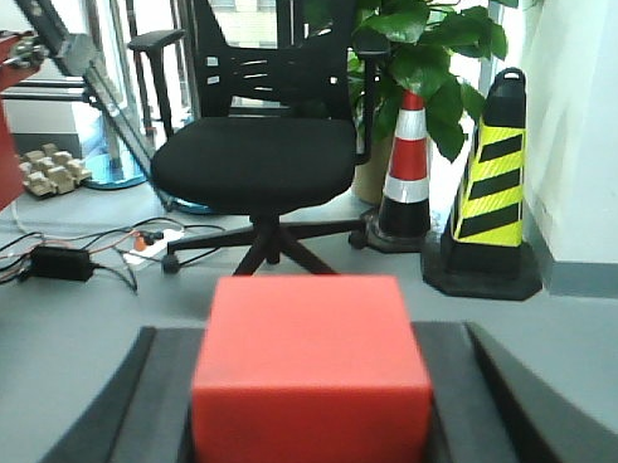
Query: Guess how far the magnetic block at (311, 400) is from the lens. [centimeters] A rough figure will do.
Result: 8 centimeters
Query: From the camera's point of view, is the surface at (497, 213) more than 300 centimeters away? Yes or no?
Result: no
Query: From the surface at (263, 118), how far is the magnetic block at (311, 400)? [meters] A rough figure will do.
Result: 1.74 meters
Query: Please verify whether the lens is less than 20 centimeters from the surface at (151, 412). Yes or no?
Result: yes
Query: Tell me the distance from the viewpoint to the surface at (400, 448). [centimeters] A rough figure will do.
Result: 10 centimeters
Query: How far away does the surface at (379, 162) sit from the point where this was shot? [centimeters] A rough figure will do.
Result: 211 centimeters
